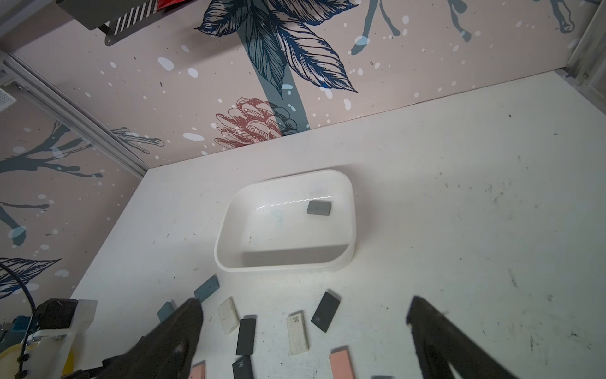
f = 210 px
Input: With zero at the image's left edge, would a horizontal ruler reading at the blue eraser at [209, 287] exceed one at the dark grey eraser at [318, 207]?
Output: no
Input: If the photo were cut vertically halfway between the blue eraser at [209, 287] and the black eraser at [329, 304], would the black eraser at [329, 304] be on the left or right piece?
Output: right
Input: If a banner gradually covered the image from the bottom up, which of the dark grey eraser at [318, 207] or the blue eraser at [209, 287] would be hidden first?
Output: the blue eraser
